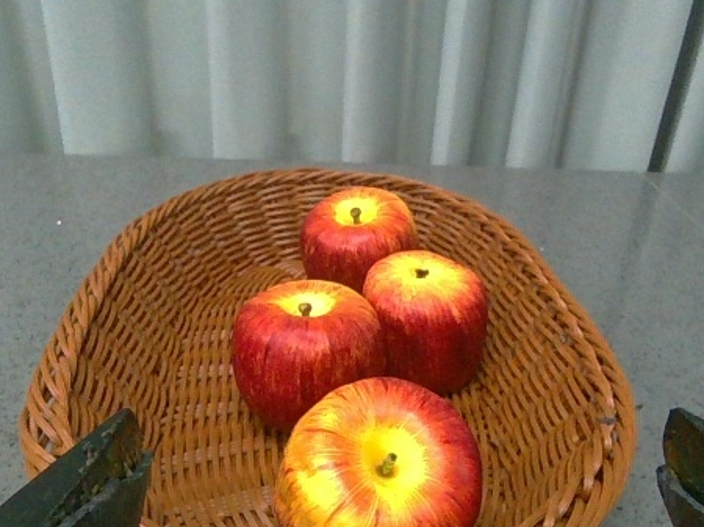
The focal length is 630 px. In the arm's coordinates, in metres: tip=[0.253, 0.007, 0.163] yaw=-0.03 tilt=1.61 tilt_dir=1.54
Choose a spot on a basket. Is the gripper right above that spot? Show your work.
Basket: pixel (88, 357)
Going straight down, the gripper lands: below the picture
Gap right in the picture ≈ -0.112 m
Gap up in the picture ≈ 0.146 m
Picture right, in the arm's axes = (cos(yaw), sin(yaw)) = (cos(-0.03), sin(-0.03)) = (1.000, -0.030)
Picture up, in the arm's axes = (-sin(yaw), cos(yaw)) = (0.030, 1.000)
Move = gap right * picture right + gap up * picture up = -0.112 * (1.000, -0.030) + 0.146 * (0.030, 1.000) = (-0.108, 0.149) m
Target = tip + move = (0.253, 0.007) + (-0.108, 0.149) = (0.145, 0.156) m
Length of the move = sqrt((-0.108)^2 + 0.149^2) = 0.184 m
Lined up (within 0.02 m)? 0.184 >= 0.02, so no
